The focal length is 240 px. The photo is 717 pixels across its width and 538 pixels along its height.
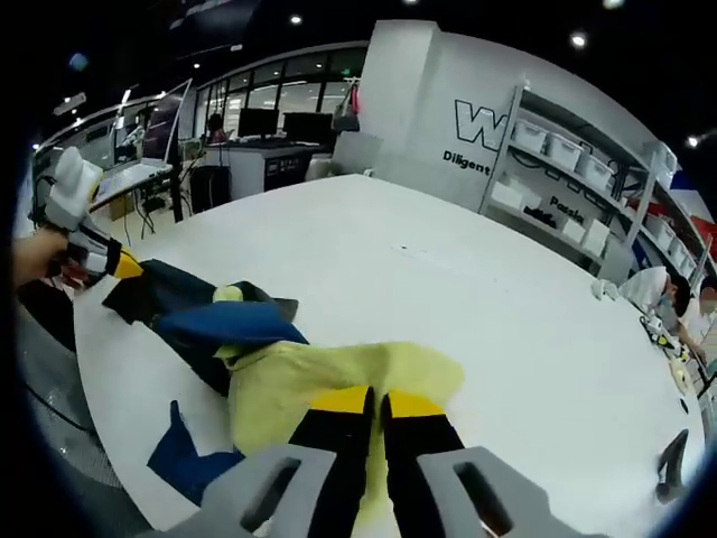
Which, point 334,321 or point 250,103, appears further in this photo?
point 250,103

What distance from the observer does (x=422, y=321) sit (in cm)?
31.8

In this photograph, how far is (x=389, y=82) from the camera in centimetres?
179.6

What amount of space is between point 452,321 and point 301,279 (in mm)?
229

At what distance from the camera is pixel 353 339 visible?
27.0 centimetres

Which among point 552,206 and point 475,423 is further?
point 552,206

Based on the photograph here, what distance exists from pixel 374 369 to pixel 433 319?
22.3 centimetres

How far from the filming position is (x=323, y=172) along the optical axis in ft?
7.027

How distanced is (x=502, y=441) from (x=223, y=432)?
0.898ft

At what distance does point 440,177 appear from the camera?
1.015 m

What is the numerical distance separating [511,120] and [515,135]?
0.138 metres

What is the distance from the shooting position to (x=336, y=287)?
341mm

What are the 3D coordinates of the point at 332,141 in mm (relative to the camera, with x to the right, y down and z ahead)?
(-439, -1551, 2300)

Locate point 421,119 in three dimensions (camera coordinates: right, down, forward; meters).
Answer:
(0.545, -1.740, 2.089)

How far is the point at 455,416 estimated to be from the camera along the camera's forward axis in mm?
205

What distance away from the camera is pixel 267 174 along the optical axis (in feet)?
5.903

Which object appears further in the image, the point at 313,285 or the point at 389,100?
the point at 389,100
